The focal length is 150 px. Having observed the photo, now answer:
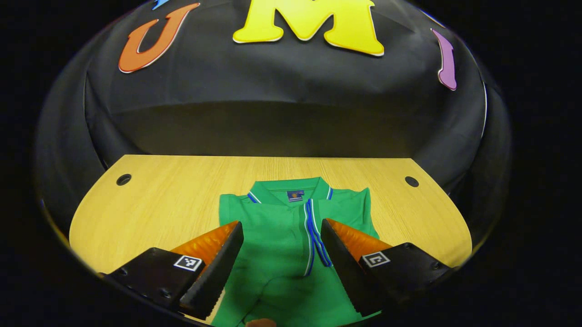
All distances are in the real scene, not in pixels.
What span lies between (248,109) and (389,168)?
42.6 cm

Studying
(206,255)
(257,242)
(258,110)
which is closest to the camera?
(206,255)

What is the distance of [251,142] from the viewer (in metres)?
0.331

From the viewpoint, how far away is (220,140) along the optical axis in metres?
0.315

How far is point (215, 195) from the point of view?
0.920 ft

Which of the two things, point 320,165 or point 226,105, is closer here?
point 226,105

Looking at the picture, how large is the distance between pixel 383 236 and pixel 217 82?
18.64 inches

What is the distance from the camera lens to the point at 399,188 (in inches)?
12.17

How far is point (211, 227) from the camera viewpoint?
21.2cm

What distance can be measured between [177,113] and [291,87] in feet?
0.902

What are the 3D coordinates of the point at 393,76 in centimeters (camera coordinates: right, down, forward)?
(24.9, -24.3, 21.8)

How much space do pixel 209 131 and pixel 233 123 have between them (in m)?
0.066

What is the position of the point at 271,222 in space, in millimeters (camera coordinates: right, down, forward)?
(-32, 111, 230)

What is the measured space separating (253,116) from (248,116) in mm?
11

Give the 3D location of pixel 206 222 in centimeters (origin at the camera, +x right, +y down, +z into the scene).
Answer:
(-15.7, 12.1, 22.0)

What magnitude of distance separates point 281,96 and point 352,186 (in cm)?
27.6

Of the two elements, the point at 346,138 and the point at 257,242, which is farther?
the point at 346,138

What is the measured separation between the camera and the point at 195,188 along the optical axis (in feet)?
0.941

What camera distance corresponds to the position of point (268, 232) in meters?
0.212

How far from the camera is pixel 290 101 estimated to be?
0.265 m

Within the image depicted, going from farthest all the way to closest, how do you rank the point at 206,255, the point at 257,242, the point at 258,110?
the point at 258,110 → the point at 257,242 → the point at 206,255

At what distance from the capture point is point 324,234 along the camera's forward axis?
0.132 metres
